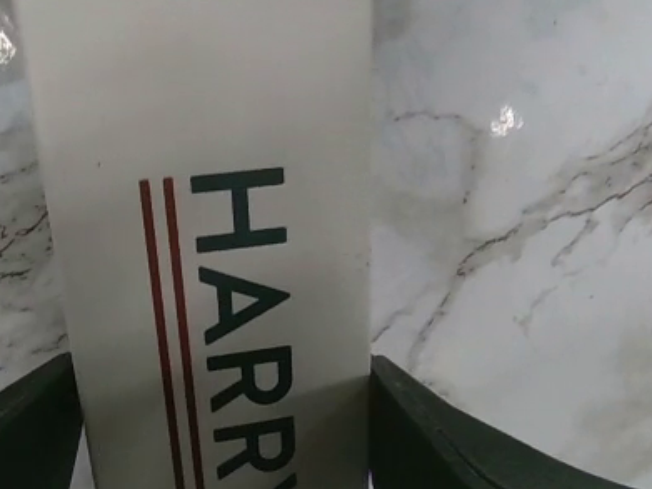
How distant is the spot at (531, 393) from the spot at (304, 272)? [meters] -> 0.100 meters.
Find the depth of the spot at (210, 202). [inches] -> 4.4 inches.
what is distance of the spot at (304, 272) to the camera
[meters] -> 0.120 meters.
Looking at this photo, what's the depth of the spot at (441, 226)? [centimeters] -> 16.5 centimeters.
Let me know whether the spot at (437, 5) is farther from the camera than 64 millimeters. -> Yes.
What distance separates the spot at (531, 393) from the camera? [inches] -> 7.5 inches.
